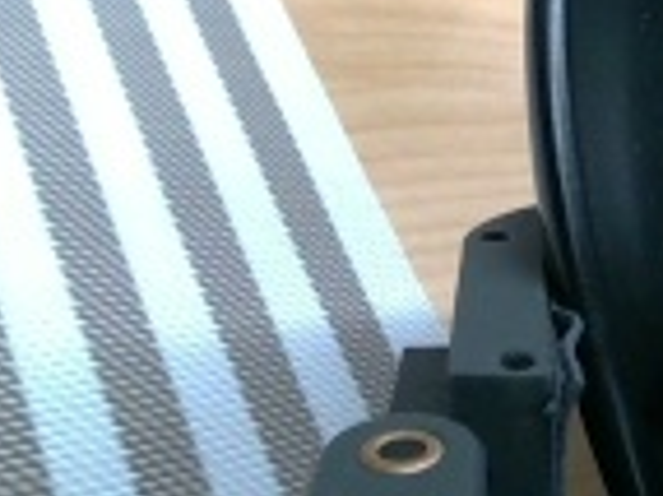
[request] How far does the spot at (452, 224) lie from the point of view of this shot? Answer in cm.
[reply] Roughly 23.0 cm from the viewpoint.
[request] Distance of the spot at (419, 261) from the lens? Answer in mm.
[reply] Estimated at 218 mm.
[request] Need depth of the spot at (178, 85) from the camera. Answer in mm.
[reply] Looks like 217 mm.
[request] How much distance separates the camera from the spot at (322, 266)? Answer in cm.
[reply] It's about 20.5 cm away.
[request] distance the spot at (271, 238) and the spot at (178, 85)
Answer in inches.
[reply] Around 1.6 in.
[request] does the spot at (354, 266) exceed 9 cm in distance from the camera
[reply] Yep
